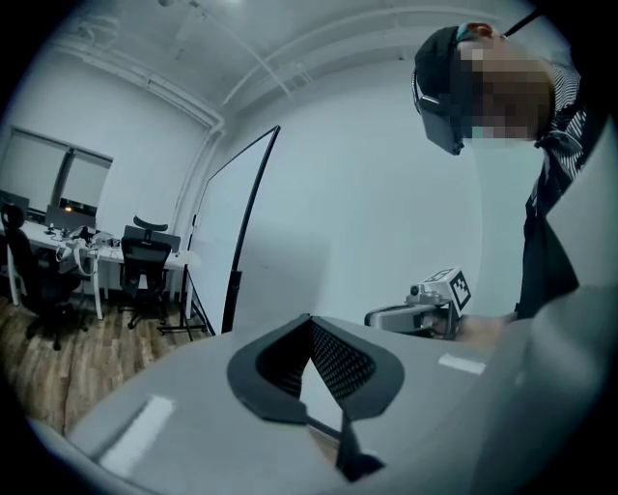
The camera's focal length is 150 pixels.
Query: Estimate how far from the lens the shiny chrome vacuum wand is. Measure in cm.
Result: Not in view
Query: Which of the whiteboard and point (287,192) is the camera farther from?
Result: point (287,192)
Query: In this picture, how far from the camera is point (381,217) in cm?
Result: 74.5
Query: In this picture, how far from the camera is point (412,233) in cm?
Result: 65.1
